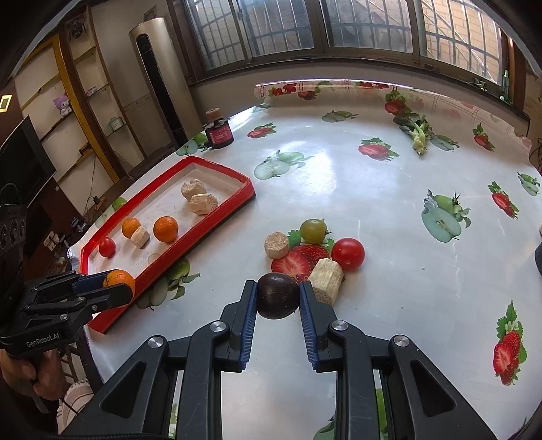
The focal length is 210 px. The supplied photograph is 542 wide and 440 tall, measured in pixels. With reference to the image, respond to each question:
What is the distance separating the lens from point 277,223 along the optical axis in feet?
0.820

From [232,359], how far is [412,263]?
0.192 m

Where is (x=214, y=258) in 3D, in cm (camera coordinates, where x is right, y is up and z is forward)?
(-7.2, -2.9, 23.3)

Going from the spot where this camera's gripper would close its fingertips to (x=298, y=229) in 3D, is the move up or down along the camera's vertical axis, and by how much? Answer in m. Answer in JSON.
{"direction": "up", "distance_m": 0.040}

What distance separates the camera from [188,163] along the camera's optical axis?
1.252 feet

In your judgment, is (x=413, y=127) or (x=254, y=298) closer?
(x=254, y=298)

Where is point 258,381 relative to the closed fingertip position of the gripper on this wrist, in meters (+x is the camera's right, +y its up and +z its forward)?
(-0.016, -0.086, 0.011)

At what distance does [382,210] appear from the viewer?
0.230 meters

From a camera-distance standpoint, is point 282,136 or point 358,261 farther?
point 282,136

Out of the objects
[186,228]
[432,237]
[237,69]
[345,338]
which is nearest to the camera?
[345,338]

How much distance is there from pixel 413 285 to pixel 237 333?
0.563 feet

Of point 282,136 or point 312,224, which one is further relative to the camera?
point 282,136

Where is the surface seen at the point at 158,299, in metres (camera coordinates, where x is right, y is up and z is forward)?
(-0.139, -0.078, 0.209)

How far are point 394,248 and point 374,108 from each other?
1.478 feet

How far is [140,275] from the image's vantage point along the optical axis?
0.645ft

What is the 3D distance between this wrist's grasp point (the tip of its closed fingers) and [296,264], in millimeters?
81

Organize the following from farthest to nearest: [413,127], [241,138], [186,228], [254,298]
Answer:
[241,138] → [413,127] → [186,228] → [254,298]

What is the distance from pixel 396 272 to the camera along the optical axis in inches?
6.99

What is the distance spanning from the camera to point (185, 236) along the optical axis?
224 mm

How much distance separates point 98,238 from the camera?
0.291 meters

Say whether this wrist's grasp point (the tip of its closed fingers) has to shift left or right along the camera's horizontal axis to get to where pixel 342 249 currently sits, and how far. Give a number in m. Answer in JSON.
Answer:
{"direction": "right", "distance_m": 0.058}

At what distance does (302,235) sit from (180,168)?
302 mm

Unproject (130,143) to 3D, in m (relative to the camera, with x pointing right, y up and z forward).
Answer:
(-1.442, 0.887, 1.554)

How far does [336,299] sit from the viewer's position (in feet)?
0.577

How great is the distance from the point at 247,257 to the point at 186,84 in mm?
2103

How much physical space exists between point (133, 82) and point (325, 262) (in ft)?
7.904

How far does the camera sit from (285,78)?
46.66 inches
